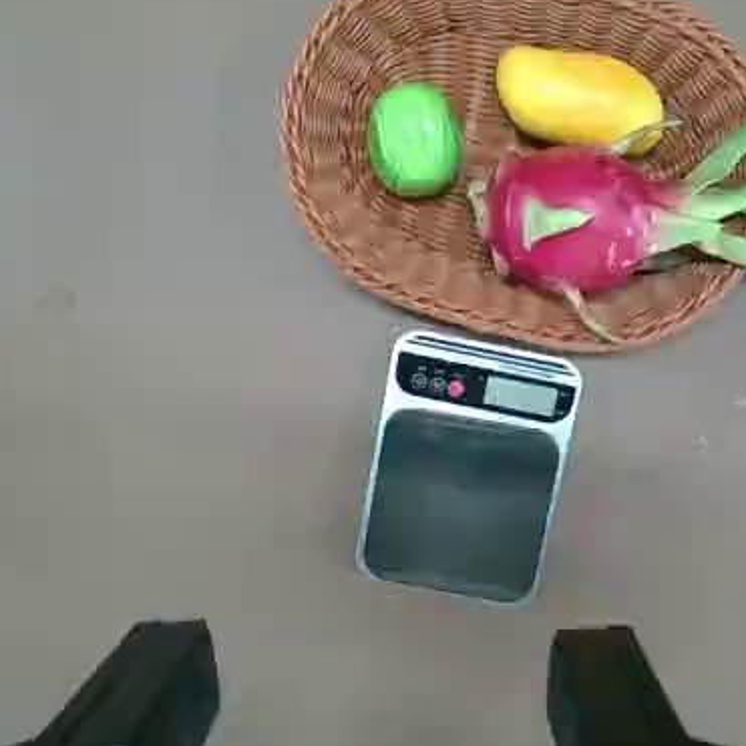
What's the z-distance of the wicker basket from the camera?
a) 22.5 in
b) 13.3 in
c) 38.3 in
-> a) 22.5 in
Need the farther of the pink dragon fruit at (574, 222) and the white electronic scale from the camera.
a) the pink dragon fruit
b) the white electronic scale
-> b) the white electronic scale
How much is the width of the green apple?
a) 1.3 in
b) 2.6 in
c) 0.6 in
d) 5.2 in
-> b) 2.6 in
